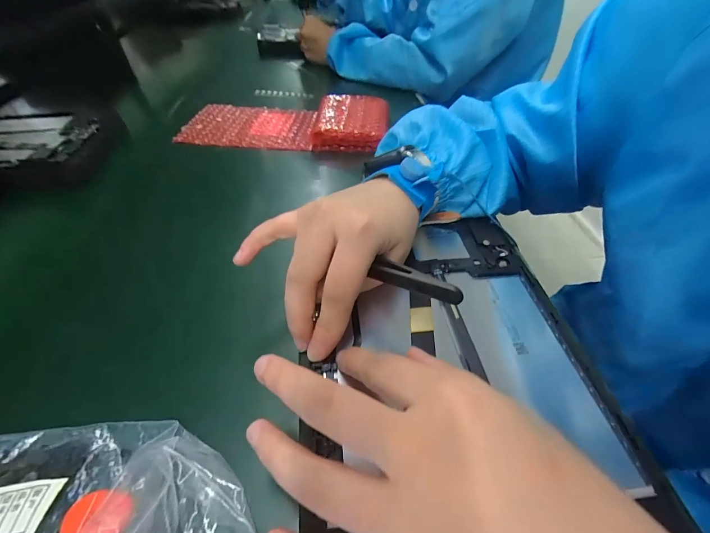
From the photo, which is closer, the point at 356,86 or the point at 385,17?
the point at 356,86

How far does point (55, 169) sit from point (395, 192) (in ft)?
1.206

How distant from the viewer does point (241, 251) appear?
196 mm

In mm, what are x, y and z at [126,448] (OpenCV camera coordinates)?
(-118, 94, 169)

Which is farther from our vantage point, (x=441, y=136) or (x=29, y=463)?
(x=441, y=136)

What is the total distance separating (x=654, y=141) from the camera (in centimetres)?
18.0

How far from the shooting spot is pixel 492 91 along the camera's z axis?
0.624 metres

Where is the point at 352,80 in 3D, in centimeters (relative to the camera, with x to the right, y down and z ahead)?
(-0.5, -34.3, 60.3)

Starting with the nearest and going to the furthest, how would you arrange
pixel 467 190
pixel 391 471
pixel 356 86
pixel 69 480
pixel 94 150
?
pixel 391 471
pixel 69 480
pixel 467 190
pixel 94 150
pixel 356 86

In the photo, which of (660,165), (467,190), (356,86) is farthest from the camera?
(356,86)

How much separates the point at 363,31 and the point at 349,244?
1.939ft

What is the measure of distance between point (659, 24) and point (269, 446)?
29.3 centimetres

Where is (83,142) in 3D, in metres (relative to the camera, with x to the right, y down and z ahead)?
(-0.310, -0.142, 0.375)

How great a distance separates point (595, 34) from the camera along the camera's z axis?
228 mm

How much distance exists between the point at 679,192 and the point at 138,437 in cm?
31.5

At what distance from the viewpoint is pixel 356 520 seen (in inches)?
4.13

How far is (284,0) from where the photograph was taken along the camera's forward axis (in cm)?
130.3

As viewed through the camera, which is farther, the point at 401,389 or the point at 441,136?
the point at 441,136

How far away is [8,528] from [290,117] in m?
0.467

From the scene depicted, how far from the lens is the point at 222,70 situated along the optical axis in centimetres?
111.8

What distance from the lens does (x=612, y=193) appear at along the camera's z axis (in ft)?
0.680

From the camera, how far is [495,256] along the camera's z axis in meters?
0.237
